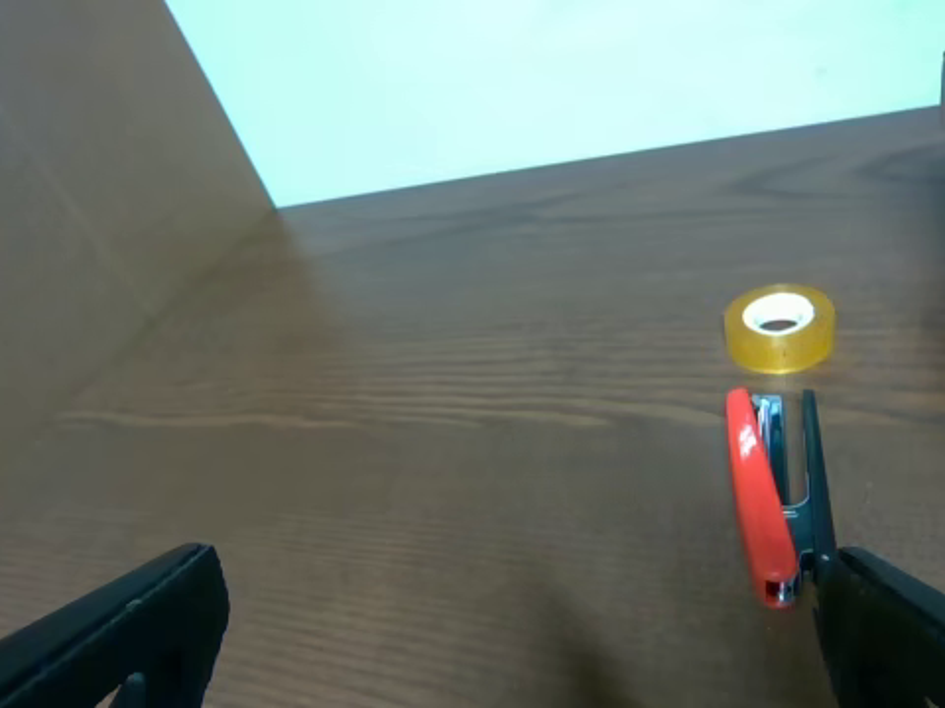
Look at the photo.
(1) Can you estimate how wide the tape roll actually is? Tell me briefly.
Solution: 53 millimeters or so.
